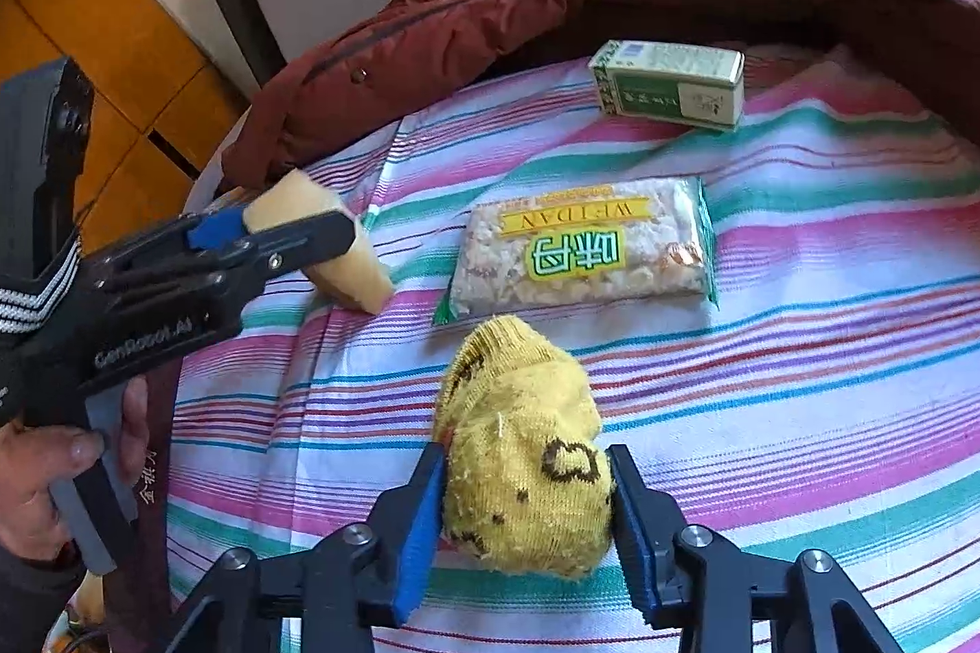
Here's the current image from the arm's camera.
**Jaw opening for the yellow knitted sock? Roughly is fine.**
~36 millimetres

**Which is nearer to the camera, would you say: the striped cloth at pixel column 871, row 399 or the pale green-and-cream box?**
the striped cloth

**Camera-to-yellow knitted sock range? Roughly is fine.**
~97 millimetres

